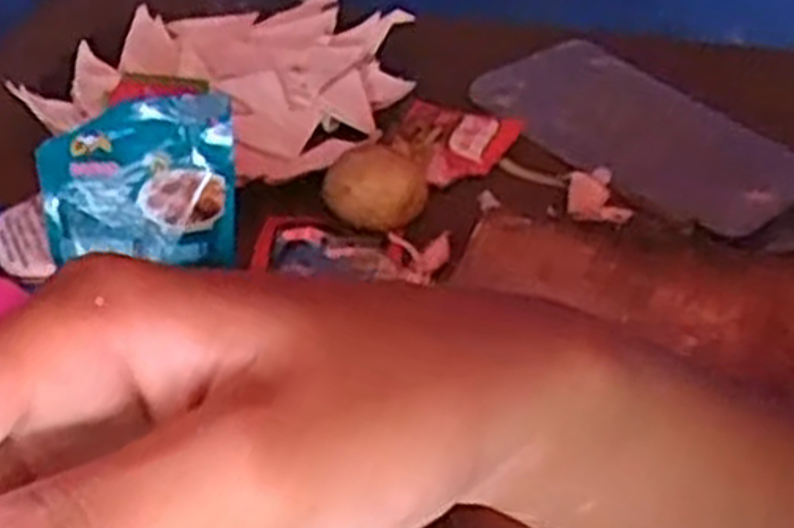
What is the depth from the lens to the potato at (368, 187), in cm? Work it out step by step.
Edges: (322, 187), (428, 187)
Physical size across the view ≈ 5.7 cm
Apparent size = 428 − 322 = 106 px
Focal length ≈ 1190 px
Distance from the camera = focal length × physical size ÷ apparent size = 1190 × 5.7 ÷ 106 = 64.0 cm
